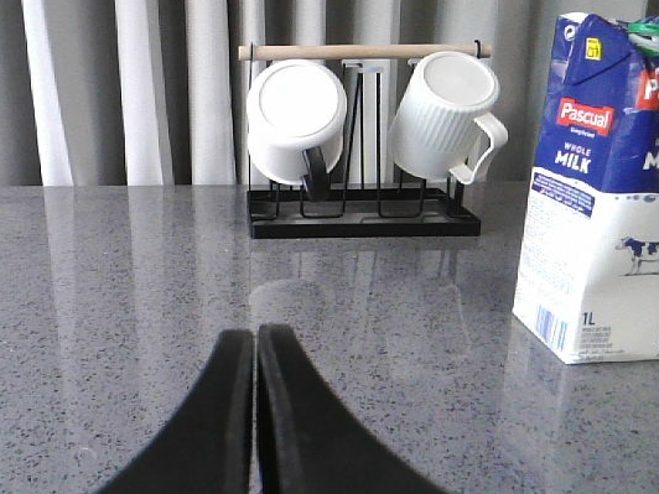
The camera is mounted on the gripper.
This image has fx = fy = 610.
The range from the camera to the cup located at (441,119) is 52.6 centimetres.
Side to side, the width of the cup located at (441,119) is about 9.6 centimetres.
